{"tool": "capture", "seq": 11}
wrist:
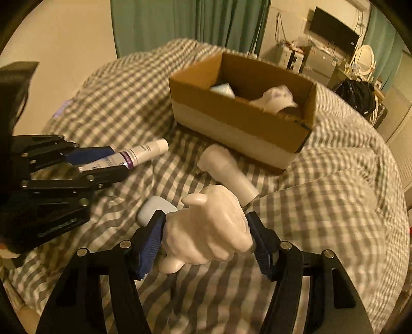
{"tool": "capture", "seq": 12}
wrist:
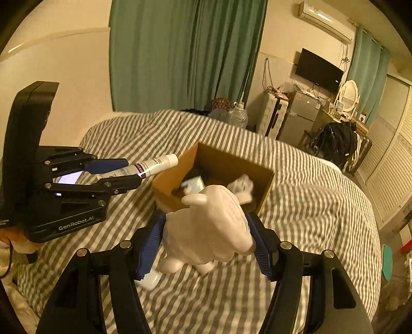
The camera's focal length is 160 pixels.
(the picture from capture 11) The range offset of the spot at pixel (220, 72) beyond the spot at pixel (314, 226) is 19.6 centimetres.
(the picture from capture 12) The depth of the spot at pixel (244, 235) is 8.1 centimetres.
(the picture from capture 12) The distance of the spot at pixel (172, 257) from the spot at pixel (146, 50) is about 143.6 centimetres.
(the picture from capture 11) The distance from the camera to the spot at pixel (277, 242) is 7.5 centimetres.
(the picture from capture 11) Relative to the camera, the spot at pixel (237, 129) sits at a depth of 21.0 centimetres.
